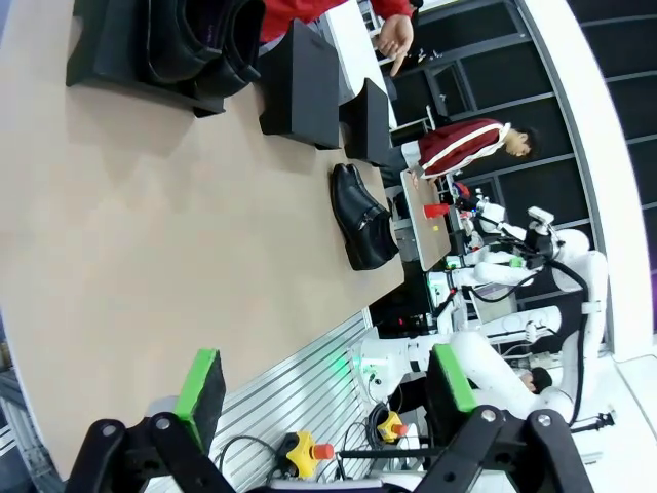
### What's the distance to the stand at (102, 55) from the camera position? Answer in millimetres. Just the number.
301

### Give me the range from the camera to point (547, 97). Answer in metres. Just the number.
3.610

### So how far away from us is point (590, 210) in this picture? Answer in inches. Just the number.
136.2

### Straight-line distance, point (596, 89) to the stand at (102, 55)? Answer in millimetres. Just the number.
4611

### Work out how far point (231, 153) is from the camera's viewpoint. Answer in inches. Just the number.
22.9

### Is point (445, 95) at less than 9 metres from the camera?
Yes.

